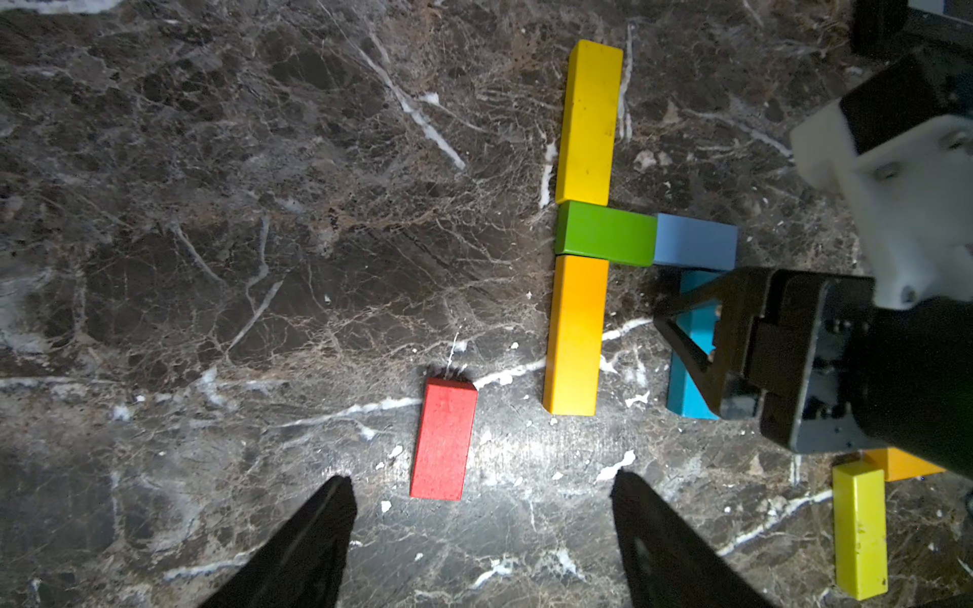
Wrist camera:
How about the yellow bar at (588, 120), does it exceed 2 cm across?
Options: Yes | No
Yes
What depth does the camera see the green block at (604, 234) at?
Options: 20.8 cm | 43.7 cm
20.8 cm
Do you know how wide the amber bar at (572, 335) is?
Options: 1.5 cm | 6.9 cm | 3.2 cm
3.2 cm
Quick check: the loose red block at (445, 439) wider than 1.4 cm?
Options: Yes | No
Yes
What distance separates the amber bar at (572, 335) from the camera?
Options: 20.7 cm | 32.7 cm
20.7 cm
